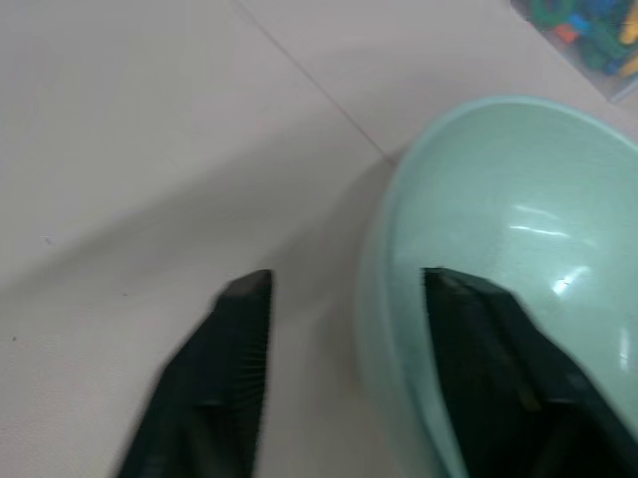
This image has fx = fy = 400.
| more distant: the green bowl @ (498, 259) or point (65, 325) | The green bowl @ (498, 259) |
